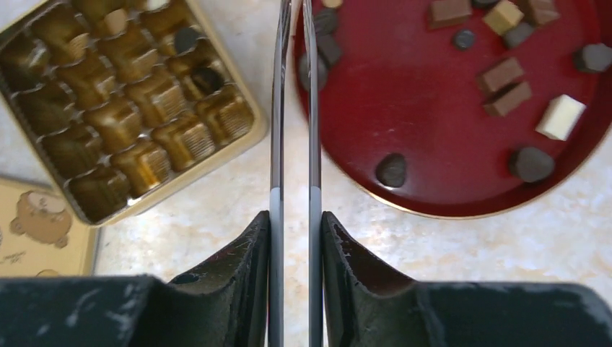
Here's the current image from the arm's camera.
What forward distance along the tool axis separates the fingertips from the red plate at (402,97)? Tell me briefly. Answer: About 17.1 centimetres along the axis.
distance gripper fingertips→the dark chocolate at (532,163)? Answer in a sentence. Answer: The gap is 25.1 centimetres.
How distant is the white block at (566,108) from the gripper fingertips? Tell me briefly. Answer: Close to 28.7 centimetres.
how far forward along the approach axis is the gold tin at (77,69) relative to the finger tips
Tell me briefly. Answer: 16.3 centimetres in the pointing direction.
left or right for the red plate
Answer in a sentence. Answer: That's right.
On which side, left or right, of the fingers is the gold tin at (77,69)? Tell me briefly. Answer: Left, as far as I can tell.
